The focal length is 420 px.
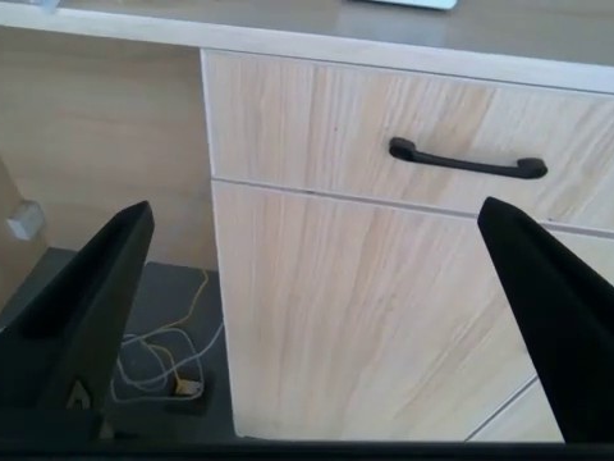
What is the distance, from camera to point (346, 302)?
0.589 meters

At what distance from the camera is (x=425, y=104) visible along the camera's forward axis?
1.096 feet

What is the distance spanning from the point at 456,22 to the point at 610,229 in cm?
26.6

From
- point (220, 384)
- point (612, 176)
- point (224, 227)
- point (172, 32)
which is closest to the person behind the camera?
point (172, 32)

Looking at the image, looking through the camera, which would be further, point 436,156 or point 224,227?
point 224,227

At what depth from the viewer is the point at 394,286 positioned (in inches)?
21.44

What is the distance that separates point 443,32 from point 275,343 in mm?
554

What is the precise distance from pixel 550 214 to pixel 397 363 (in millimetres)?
407

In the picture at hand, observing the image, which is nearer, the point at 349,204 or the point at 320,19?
the point at 320,19

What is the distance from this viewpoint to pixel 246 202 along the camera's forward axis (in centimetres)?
44.2

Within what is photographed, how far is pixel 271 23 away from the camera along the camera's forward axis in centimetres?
30.8

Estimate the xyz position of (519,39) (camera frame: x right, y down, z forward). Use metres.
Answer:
(0.158, -0.142, 0.319)

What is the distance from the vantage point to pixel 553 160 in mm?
367

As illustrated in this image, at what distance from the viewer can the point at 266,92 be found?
13.18 inches

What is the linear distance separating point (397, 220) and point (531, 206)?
0.415 feet

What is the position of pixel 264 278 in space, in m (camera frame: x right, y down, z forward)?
(-0.059, 0.065, 0.557)

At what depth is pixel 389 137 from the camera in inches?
14.19

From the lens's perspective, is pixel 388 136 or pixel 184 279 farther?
pixel 184 279

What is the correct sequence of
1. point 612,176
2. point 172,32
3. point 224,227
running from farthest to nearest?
point 224,227
point 612,176
point 172,32

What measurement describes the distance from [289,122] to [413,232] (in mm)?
188

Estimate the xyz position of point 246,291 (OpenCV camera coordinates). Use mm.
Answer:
(-87, 87, 590)

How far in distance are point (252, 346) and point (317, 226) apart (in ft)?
1.216

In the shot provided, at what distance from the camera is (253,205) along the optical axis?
1.452 ft
